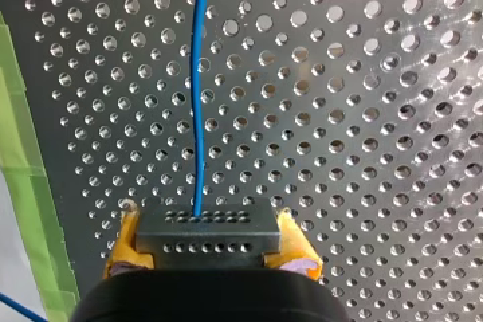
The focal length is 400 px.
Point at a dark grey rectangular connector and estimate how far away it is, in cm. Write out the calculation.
Pixel: (223, 239)
Edges: (135, 238), (279, 232)
Span in pixels = sqrt((279 - 135)**2 + (238 - 232)**2) = 144 px
Actual span ~ 4.0 cm
Distance from the camera = focal length * actual span / span in pixels = 400 * 4.0 / 144 = 11.1 cm
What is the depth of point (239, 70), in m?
0.256
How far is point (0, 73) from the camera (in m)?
0.294
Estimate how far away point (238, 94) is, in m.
0.264
